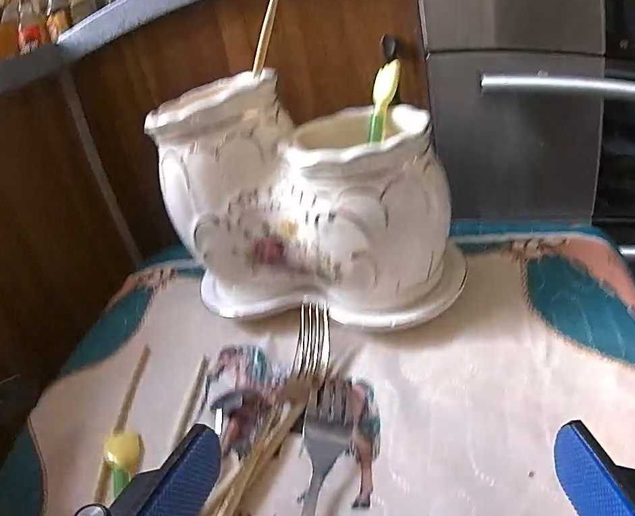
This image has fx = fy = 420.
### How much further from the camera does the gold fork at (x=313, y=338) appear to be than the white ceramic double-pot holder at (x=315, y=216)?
5.3 centimeters

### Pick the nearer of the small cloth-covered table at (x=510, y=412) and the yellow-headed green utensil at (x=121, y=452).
the small cloth-covered table

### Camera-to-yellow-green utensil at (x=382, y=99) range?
23.0 centimeters

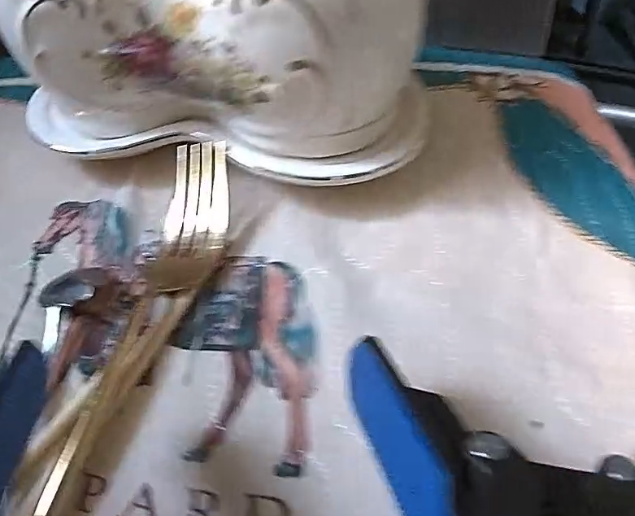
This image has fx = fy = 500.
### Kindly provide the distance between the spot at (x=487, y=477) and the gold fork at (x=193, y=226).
14.7 centimeters

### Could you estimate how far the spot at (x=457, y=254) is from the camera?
18.5 centimeters

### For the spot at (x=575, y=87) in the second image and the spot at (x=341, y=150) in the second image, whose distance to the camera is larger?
the spot at (x=575, y=87) in the second image

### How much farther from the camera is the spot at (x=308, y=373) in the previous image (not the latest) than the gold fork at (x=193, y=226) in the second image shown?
4.6 centimeters

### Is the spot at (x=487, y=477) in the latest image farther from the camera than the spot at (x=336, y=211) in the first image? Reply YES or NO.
NO

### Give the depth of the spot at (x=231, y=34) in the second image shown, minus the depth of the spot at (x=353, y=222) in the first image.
-5.7 centimeters

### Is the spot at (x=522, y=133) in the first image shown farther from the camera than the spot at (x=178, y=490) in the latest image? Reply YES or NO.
YES

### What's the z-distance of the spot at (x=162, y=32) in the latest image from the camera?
15.1 centimeters

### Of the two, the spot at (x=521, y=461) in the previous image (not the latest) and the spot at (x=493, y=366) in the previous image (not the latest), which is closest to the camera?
the spot at (x=521, y=461) in the previous image (not the latest)

